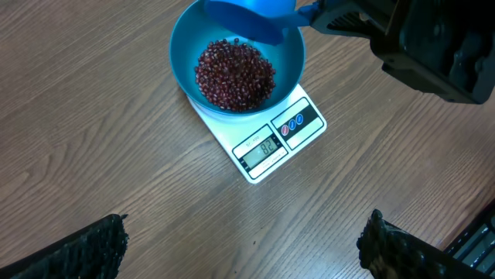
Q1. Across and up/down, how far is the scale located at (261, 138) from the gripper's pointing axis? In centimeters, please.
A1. Move 2.0 cm right and 9.0 cm down.

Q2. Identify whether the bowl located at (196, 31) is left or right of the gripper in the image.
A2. Left, no doubt.

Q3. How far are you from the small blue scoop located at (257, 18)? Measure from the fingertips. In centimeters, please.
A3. 19.5 cm, roughly.

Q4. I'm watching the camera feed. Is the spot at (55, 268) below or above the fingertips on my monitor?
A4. In the camera image, the spot at (55, 268) is below the fingertips.

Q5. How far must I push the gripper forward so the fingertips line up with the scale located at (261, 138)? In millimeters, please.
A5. I'd say 267 mm.

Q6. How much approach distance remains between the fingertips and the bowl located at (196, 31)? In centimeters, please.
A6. 30.0 cm.

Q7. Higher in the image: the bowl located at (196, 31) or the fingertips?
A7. The bowl located at (196, 31) is higher in the image.

